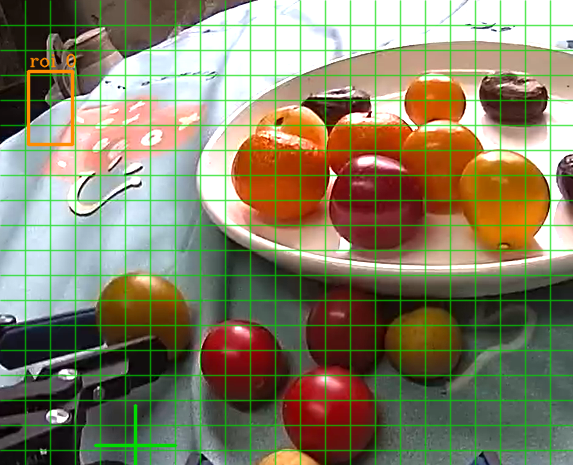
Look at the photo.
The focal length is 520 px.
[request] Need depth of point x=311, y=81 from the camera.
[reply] 14 in.
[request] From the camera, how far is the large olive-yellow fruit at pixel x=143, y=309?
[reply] 8 in.
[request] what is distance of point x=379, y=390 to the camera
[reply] 7 in.
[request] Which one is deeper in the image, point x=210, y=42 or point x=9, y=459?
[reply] Point x=210, y=42.
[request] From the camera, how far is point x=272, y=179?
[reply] 9 in.
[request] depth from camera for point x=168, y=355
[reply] 8 in.
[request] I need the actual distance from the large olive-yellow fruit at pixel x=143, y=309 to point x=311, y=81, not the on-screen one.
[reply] 8 in.
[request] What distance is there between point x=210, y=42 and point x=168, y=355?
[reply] 20 in.
